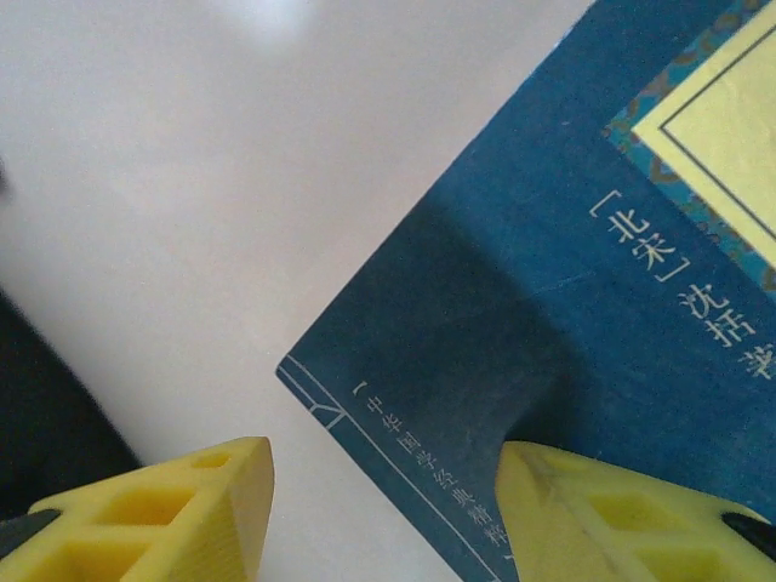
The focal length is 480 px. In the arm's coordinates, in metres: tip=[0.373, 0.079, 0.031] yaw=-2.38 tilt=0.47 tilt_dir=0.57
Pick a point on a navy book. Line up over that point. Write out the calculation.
Navy book: pixel (582, 279)
Where the gripper would land: (415, 429)
Gap right in the image ~ 0.029 m
Gap up in the image ~ 0.039 m
Image right, in the arm's axes = (cos(yaw), sin(yaw)) = (cos(-2.38), sin(-2.38)) = (-0.724, -0.690)
Image up, in the arm's axes = (-sin(yaw), cos(yaw)) = (0.690, -0.724)
Move = gap right * image right + gap up * image up = 0.029 * (-0.724, -0.690) + 0.039 * (0.690, -0.724) = (0.006, -0.048) m
New position = tip + move = (0.373, 0.079) + (0.006, -0.048) = (0.379, 0.031) m
Distance to move = sqrt(0.006**2 + (-0.048)**2) = 0.048 m
Lined up to begin with (within 0.02 m)? 0.048 >= 0.02, so no
